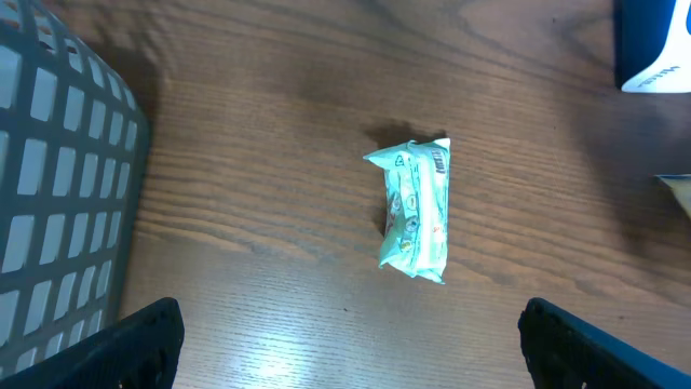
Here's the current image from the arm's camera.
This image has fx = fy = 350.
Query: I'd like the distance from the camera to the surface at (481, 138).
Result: 32.9 centimetres
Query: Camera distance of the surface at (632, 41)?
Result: 32.5 centimetres
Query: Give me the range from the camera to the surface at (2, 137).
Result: 14.8 centimetres
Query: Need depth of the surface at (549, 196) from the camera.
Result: 33.0 centimetres
